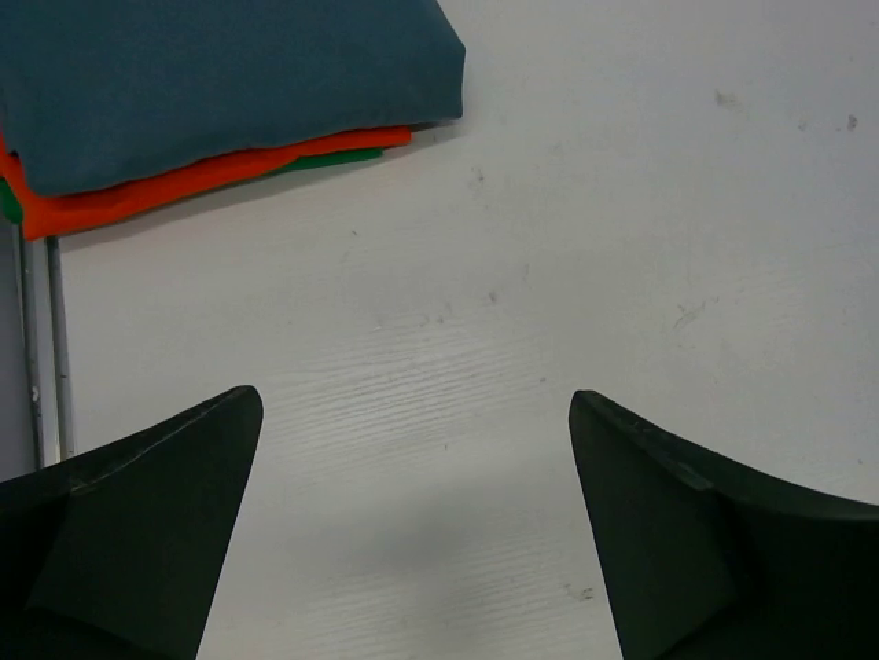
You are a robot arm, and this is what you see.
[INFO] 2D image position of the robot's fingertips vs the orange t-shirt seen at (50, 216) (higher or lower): lower
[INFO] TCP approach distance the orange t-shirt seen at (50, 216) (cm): 17.7
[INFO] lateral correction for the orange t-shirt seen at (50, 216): left
